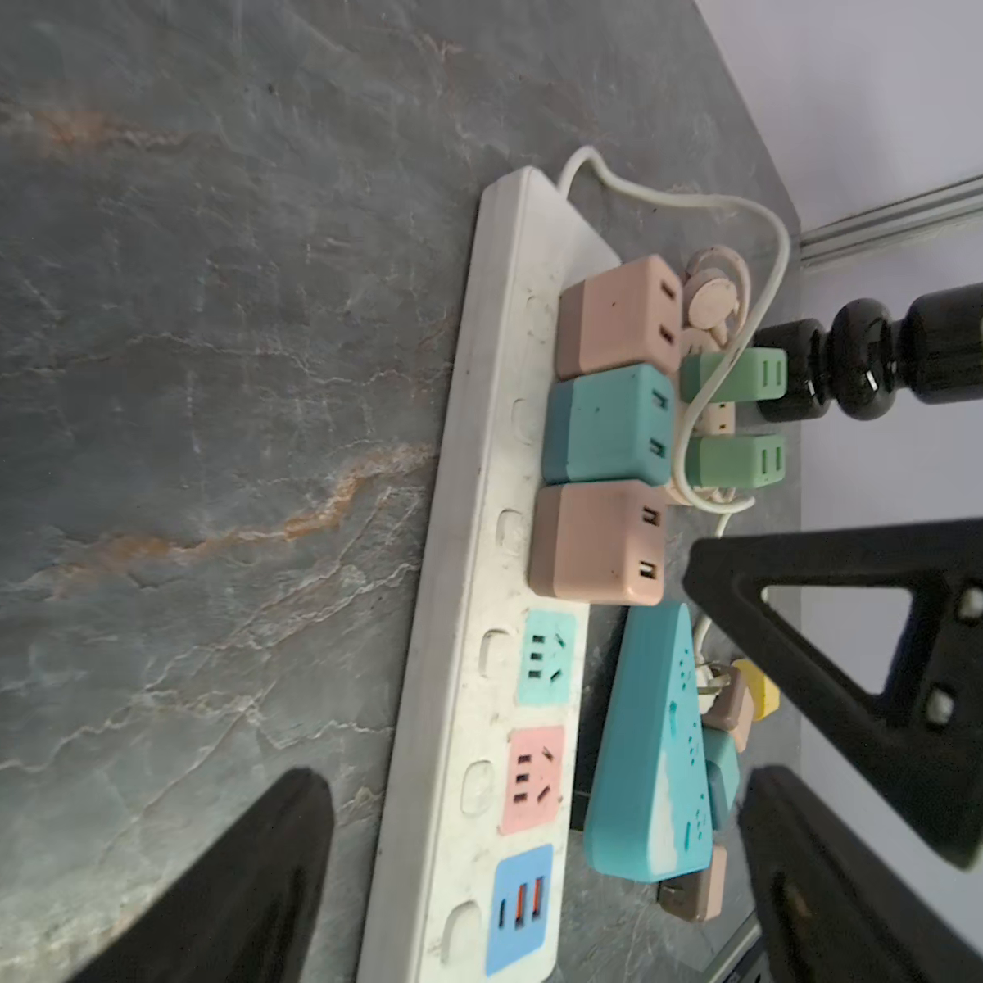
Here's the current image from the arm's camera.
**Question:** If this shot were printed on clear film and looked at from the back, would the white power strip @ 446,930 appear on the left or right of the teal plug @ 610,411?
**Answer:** right

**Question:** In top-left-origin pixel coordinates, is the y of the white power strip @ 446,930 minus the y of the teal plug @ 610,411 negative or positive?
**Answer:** positive

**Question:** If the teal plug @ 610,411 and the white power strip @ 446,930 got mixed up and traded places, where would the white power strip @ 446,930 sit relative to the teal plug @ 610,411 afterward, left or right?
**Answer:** right

